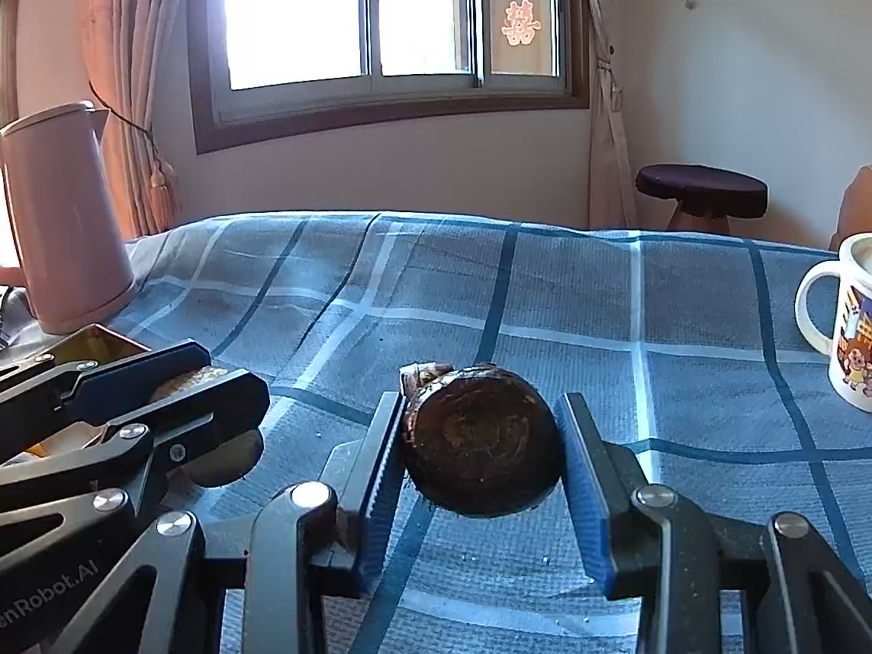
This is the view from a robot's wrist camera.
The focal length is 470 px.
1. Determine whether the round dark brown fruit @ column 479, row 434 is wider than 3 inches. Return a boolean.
false
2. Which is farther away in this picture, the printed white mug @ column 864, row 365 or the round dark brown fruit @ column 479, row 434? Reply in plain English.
Between the printed white mug @ column 864, row 365 and the round dark brown fruit @ column 479, row 434, the object deeper in the scene is the printed white mug.
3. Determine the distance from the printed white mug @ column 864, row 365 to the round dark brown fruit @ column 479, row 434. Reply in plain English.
The direct distance between the printed white mug @ column 864, row 365 and the round dark brown fruit @ column 479, row 434 works out to 11 inches.
